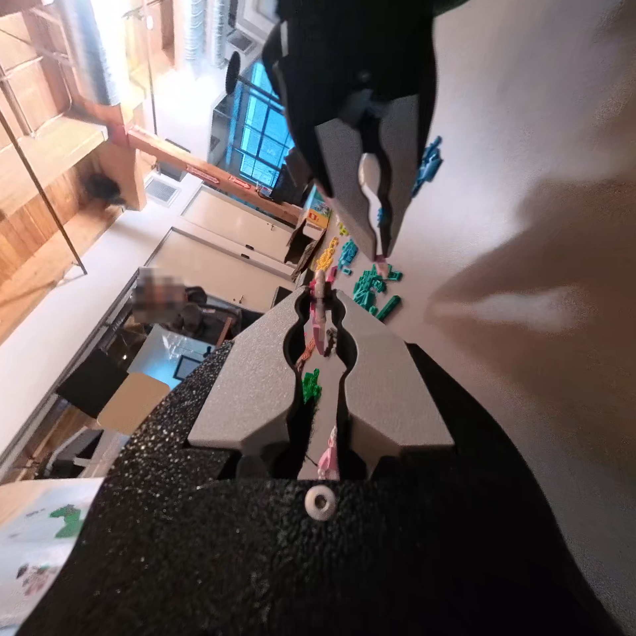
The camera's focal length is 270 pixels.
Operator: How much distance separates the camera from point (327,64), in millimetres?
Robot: About 138 millimetres
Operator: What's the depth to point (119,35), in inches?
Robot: About 89.0 inches
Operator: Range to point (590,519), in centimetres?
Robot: About 8.2 centimetres
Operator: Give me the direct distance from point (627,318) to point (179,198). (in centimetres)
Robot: About 573.5 centimetres
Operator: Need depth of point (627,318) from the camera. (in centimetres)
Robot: About 9.1 centimetres
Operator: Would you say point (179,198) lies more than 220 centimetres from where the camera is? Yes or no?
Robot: Yes
